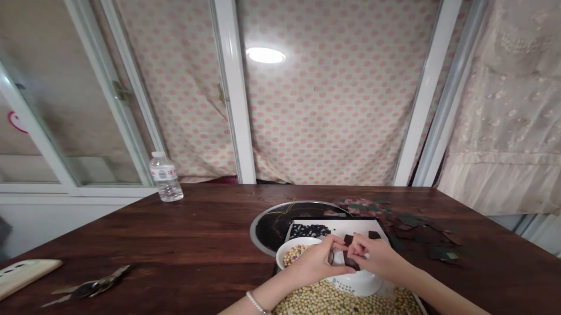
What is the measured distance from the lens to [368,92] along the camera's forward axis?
2.434 ft

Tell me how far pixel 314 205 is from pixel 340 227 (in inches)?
6.36

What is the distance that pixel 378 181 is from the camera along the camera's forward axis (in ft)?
2.894

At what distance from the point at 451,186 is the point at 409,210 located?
0.388 m

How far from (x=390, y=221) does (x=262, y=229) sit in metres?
0.371

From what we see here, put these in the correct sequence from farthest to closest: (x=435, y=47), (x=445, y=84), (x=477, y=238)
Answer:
(x=445, y=84) → (x=435, y=47) → (x=477, y=238)

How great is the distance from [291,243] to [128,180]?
3.299ft

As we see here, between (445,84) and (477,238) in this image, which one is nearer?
(477,238)

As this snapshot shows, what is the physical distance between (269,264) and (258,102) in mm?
735

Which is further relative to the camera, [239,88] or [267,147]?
[267,147]

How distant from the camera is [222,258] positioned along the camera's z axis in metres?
0.406

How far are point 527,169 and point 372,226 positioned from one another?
91.2cm

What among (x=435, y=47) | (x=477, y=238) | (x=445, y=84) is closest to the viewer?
(x=477, y=238)

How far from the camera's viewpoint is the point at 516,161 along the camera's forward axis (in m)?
0.618

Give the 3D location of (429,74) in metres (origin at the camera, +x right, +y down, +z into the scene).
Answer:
(0.566, -0.427, 0.649)

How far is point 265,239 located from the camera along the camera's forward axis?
456 millimetres

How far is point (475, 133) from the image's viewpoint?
623 mm

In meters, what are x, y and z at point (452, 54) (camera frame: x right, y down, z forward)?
(0.657, -0.535, 0.644)

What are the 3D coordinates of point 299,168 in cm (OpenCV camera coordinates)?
(9.5, 7.1, 89.3)

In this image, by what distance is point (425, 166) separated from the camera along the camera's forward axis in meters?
0.757

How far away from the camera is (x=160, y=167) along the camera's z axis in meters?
0.697

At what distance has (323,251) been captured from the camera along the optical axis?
28.9cm

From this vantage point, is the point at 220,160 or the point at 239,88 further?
the point at 220,160
